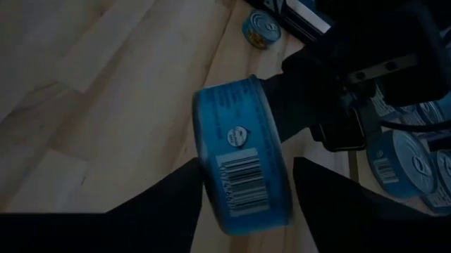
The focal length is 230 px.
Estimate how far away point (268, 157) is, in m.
0.094
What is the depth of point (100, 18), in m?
0.341
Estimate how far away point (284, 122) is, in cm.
17.5
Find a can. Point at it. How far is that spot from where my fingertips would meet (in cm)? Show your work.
Where the fingertips would meet: at (249, 166), depth: about 10.9 cm
Can: at (235, 130), depth: about 9.7 cm
Ahead = object depth - fingertip depth = 9.7 - 10.9 = -1.2 cm
Right of the fingertips: about -0.7 cm
Down from the fingertips: about -1.7 cm
Distance = sqrt(ahead^2 + right^2 + down^2) = sqrt((-1.2)^2 + (-0.7)^2 + (-1.7)^2) = 2.2 cm
